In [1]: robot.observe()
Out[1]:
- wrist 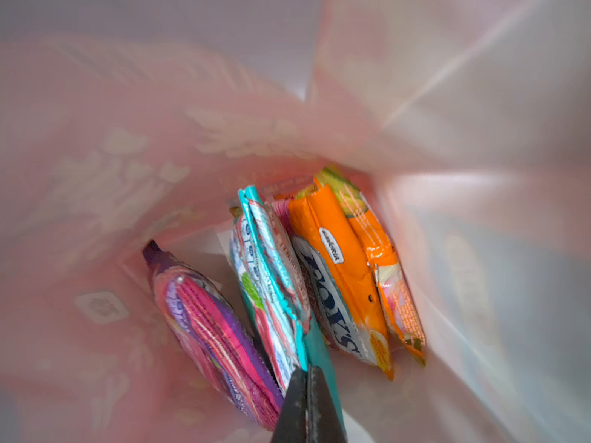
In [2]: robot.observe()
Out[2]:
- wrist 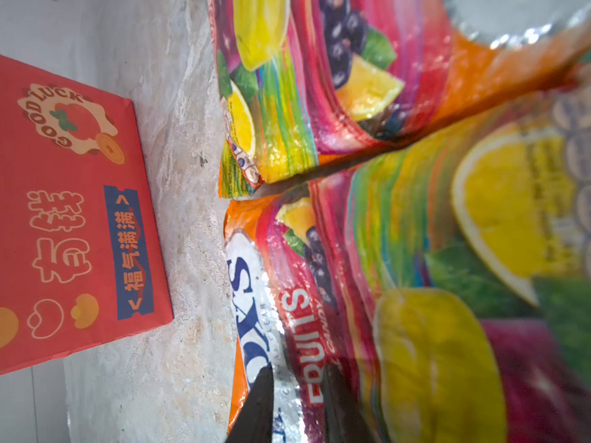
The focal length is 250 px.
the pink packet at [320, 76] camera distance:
8.2 centimeters
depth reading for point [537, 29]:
5.3 centimeters
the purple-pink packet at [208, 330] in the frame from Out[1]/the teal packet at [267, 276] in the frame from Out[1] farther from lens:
the purple-pink packet
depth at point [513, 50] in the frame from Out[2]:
5.6 centimeters
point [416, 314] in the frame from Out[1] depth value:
14.3 centimeters
